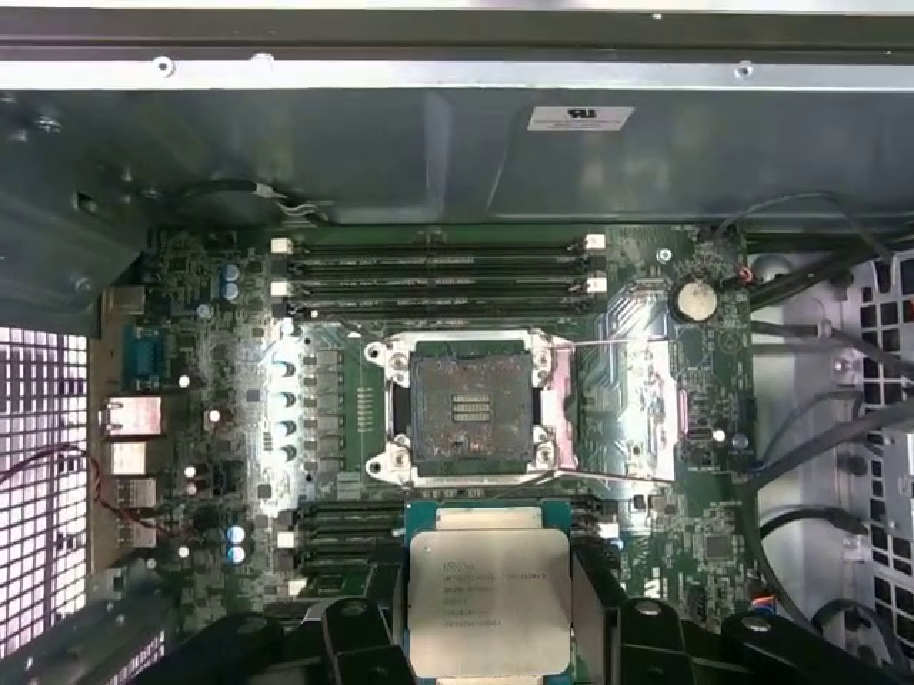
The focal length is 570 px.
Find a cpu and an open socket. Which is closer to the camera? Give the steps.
Cpu: at (489, 601), depth ≈ 15.0 cm
Open socket: at (466, 407), depth ≈ 27.5 cm
Compare the depths: 15.0 < 27.5
Closer to the camera: cpu
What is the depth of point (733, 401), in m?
0.284
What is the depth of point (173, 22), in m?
0.130
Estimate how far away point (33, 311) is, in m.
0.199
